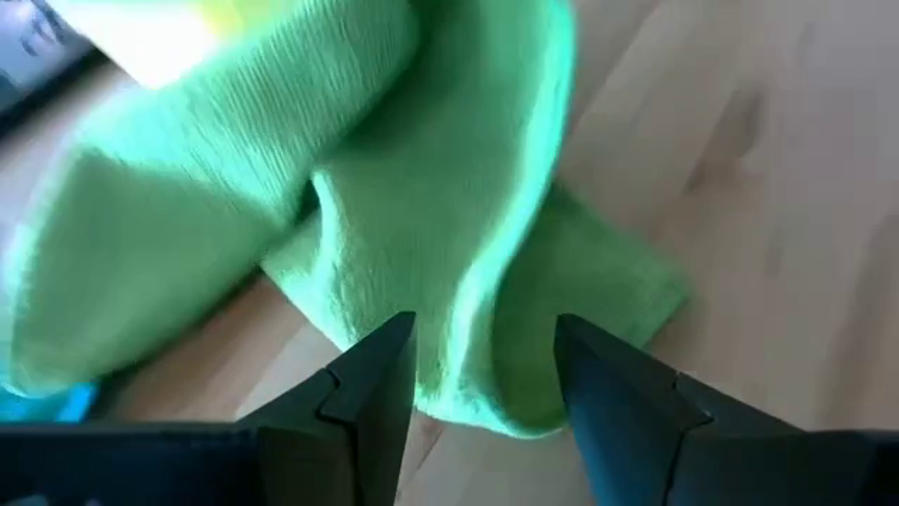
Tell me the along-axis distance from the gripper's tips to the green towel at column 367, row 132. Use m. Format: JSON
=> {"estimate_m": 0.081}
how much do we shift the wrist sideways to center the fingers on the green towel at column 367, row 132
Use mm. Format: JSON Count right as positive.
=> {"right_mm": -43}
